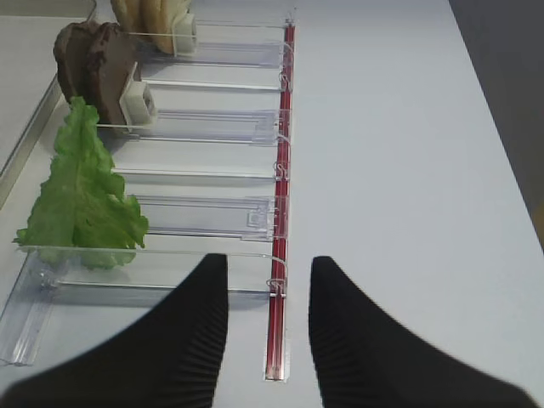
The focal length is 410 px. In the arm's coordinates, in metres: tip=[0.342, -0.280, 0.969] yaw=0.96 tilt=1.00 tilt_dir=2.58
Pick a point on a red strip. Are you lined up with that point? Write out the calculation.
Red strip: at (276, 326)
Spot straight below the gripper: (292, 388)
Error right in the image ~ -0.010 m
Error up in the image ~ 0.038 m
Image right, in the arm's axes = (cos(yaw), sin(yaw)) = (cos(0.96), sin(0.96)) = (0.574, 0.819)
Image up, in the arm's axes = (-sin(yaw), cos(yaw)) = (-0.819, 0.574)
Move = error right * image right + error up * image up = -0.010 * (0.574, 0.819) + 0.038 * (-0.819, 0.574) = (-0.037, 0.014) m
New position = tip + move = (0.342, -0.280) + (-0.037, 0.014) = (0.305, -0.266) m
Distance to move = sqrt((-0.037)**2 + 0.014**2) = 0.040 m
Lined up (within 0.02 m)? 0.040 >= 0.02, so no
